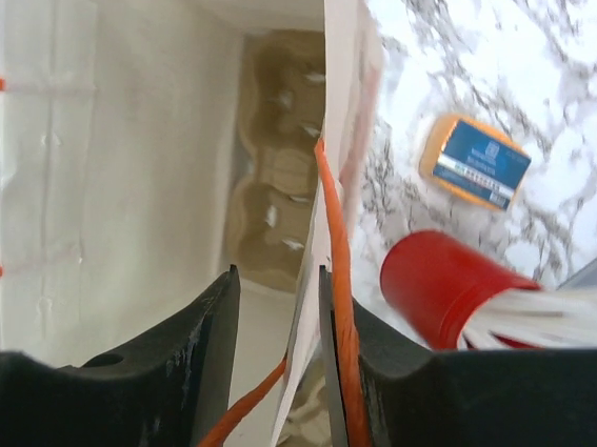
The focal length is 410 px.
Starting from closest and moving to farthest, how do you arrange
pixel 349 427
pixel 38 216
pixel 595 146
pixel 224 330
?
pixel 349 427
pixel 224 330
pixel 38 216
pixel 595 146

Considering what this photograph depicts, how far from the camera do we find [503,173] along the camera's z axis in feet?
1.417

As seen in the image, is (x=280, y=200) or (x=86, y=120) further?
(x=280, y=200)

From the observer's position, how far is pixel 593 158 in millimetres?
489

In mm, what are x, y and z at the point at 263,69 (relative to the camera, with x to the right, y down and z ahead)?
(-27, -120, 323)

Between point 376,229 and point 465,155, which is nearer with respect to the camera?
point 465,155

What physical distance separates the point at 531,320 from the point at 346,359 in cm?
33.0

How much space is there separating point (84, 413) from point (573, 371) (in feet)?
0.168

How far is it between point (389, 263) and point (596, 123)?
294 millimetres

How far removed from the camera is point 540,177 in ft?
1.581

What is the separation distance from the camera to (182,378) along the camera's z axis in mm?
78

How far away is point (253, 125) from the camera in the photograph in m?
0.338

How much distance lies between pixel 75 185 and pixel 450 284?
30.6 centimetres

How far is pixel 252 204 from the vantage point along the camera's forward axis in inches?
13.83

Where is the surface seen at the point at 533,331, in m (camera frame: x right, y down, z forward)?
(0.196, 0.091, 0.344)

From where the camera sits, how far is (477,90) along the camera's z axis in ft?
1.435

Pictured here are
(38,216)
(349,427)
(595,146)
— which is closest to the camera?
(349,427)

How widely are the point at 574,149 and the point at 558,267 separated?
149 millimetres

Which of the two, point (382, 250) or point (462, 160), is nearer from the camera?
point (462, 160)

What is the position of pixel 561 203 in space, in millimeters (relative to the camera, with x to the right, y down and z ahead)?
(319, -24, 498)

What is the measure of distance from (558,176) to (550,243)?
0.084 meters

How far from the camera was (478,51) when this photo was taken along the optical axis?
42.6cm

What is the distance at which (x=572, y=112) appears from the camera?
467 millimetres
